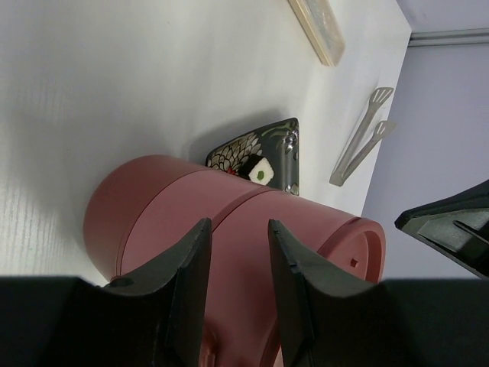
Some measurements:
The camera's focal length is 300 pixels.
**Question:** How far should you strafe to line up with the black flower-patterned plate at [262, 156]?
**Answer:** Right by 2.4 cm.

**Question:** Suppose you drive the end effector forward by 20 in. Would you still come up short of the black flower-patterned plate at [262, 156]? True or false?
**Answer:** False.

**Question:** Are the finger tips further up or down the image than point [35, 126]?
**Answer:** Down.

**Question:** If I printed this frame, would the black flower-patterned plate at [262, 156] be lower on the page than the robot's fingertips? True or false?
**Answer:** False.

